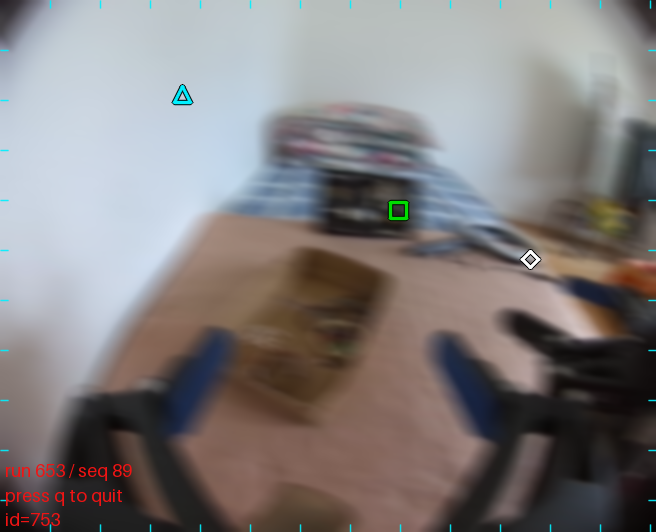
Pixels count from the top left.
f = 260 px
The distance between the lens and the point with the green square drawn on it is 0.604 metres.
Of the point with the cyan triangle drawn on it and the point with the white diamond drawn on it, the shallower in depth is the point with the cyan triangle drawn on it.
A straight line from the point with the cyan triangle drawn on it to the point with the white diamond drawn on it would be 0.967 metres long.
